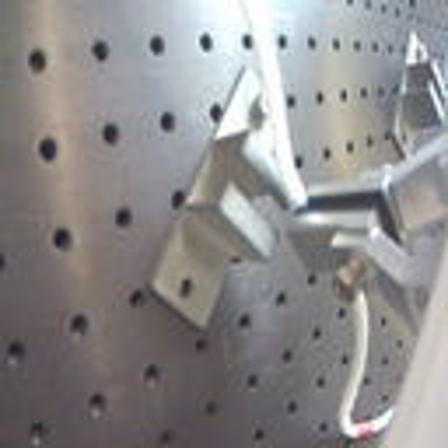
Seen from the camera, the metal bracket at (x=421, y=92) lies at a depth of 24.9 centimetres.
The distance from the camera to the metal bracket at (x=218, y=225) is 14.3 centimetres.
